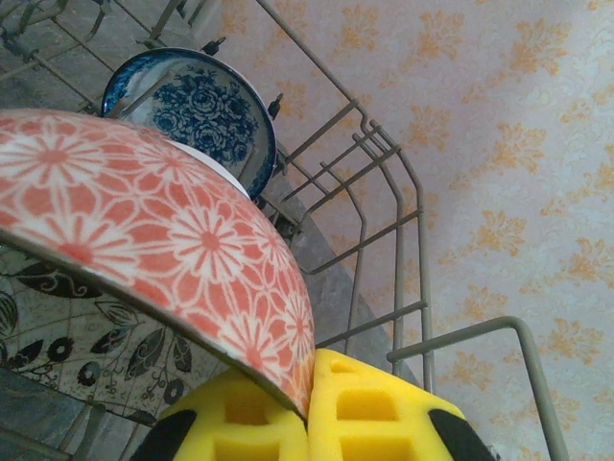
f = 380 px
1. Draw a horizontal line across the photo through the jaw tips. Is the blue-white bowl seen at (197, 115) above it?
yes
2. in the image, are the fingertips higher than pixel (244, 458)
yes
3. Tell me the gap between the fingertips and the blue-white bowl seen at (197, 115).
24 cm
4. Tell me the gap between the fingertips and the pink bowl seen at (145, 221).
6 cm
